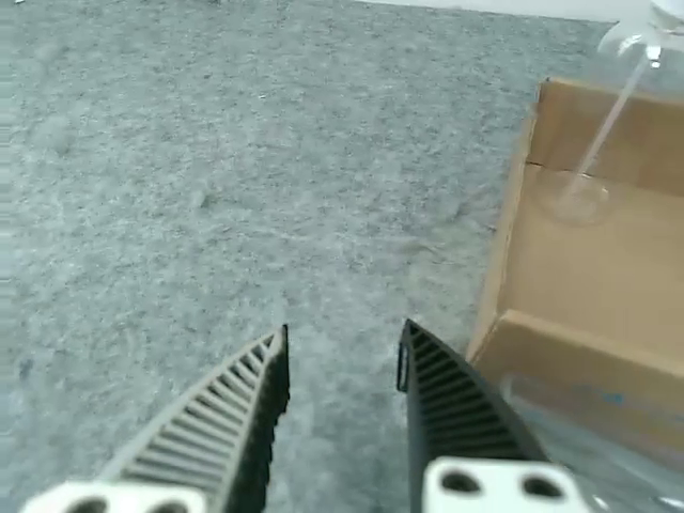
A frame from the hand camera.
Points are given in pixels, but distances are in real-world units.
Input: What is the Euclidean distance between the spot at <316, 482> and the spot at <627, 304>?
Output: 15.9 cm
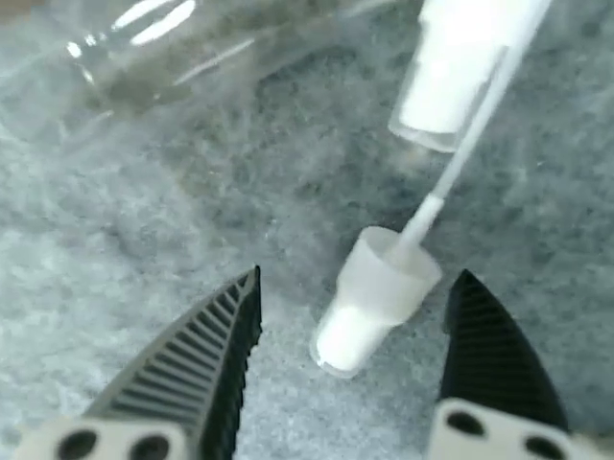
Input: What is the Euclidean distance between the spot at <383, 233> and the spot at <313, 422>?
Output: 7.8 cm
